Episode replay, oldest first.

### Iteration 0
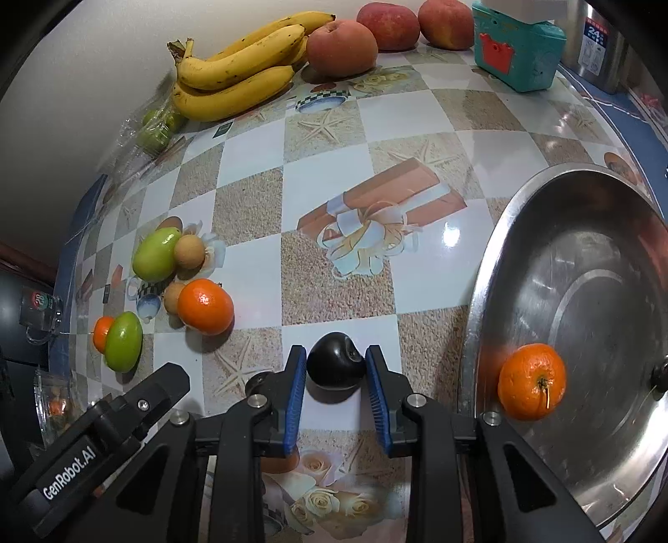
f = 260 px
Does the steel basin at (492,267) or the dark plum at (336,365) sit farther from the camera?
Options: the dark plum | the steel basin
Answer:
the dark plum
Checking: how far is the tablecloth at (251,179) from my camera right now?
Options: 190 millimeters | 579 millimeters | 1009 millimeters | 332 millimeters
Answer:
190 millimeters
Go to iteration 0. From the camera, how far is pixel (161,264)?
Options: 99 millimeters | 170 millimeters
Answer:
170 millimeters
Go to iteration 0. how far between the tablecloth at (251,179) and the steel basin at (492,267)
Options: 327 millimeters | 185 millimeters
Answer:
185 millimeters

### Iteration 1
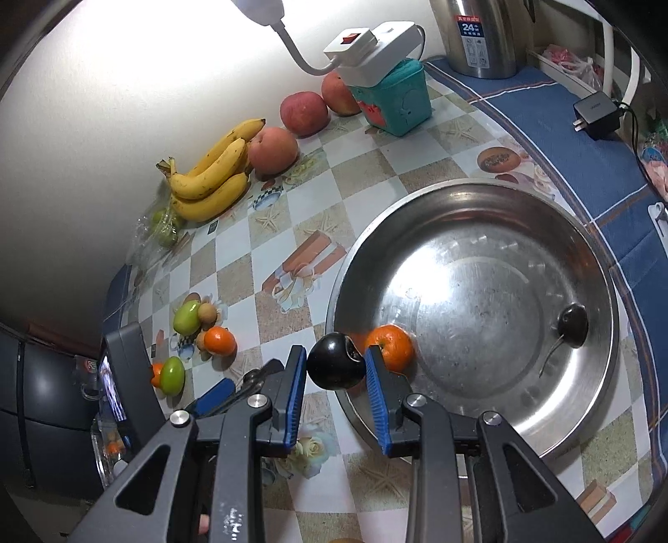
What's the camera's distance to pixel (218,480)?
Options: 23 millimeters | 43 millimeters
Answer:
43 millimeters
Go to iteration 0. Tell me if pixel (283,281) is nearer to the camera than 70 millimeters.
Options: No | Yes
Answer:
No
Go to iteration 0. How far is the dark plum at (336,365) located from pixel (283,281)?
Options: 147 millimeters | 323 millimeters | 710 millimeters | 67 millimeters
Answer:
67 millimeters
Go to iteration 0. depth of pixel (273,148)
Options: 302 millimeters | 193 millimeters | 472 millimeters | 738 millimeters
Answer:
193 millimeters
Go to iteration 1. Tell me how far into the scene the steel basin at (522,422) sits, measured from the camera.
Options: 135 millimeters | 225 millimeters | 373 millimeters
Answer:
135 millimeters
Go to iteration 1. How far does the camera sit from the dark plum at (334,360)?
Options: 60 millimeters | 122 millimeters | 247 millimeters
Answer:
122 millimeters
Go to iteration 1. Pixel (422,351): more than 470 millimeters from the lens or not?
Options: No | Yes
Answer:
No
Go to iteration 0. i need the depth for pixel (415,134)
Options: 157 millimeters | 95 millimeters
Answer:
157 millimeters
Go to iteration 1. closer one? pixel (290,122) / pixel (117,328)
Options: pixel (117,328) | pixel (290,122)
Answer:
pixel (290,122)
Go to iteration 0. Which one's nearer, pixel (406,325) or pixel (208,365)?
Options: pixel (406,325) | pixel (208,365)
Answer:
pixel (406,325)
